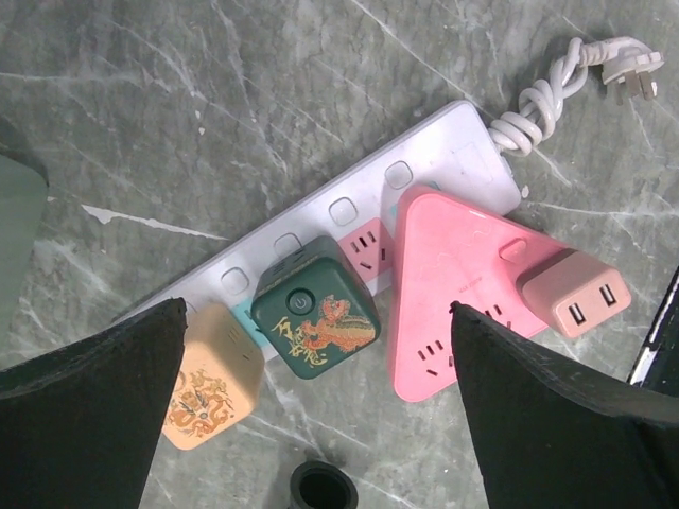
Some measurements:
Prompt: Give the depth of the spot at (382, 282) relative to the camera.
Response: 0.305 meters

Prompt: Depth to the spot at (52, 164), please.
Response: 0.306 meters

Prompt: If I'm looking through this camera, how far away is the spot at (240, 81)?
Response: 0.299 meters

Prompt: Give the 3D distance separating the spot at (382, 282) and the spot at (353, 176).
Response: 0.072 meters

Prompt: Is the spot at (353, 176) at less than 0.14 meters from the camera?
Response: nope

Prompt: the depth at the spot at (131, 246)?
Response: 0.322 meters

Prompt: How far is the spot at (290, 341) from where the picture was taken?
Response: 0.248 meters

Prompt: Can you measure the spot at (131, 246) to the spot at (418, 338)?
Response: 0.208 meters

